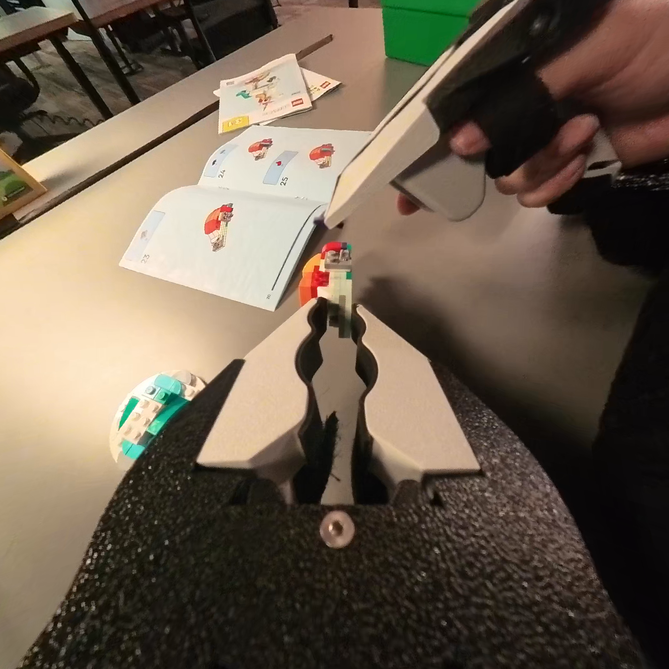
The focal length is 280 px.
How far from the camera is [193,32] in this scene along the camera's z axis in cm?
228.9

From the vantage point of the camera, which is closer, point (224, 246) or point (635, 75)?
point (635, 75)

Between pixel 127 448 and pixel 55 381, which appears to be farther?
pixel 55 381

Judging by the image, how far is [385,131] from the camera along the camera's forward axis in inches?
4.93

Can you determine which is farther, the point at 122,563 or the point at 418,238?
the point at 418,238

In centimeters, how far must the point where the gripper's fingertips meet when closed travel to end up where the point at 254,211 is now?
15.5

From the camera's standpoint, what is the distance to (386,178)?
0.127m

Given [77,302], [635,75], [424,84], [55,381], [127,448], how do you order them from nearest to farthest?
[635,75] < [424,84] < [127,448] < [55,381] < [77,302]

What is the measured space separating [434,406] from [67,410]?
0.243 m

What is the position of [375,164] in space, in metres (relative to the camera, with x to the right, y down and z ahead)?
(0.018, -0.075, 0.124)

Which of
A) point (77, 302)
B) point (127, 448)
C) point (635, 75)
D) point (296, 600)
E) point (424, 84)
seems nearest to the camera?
point (296, 600)

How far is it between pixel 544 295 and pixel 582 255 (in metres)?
0.045

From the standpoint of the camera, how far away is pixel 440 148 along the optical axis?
0.126 m

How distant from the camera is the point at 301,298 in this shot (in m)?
0.158

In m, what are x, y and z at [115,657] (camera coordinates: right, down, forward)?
(-0.029, 0.043, 0.037)

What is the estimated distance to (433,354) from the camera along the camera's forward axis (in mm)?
174

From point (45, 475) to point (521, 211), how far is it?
14.87 inches

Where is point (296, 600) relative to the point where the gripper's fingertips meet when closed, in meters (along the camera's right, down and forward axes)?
(-0.006, 0.055, -0.110)

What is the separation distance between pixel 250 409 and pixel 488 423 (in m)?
0.064

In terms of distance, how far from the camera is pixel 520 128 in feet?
0.354

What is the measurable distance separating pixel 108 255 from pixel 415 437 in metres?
0.333

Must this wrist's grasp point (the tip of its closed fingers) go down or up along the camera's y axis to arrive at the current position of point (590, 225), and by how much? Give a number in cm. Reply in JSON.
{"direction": "up", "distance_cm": 6.3}

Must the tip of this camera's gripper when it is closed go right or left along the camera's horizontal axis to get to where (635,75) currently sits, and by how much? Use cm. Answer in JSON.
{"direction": "right", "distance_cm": 11.3}

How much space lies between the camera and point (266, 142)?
1.071 feet

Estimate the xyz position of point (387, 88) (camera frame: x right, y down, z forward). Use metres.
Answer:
(0.068, -0.317, 0.362)

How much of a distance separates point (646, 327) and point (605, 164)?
90mm

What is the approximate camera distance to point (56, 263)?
280 mm
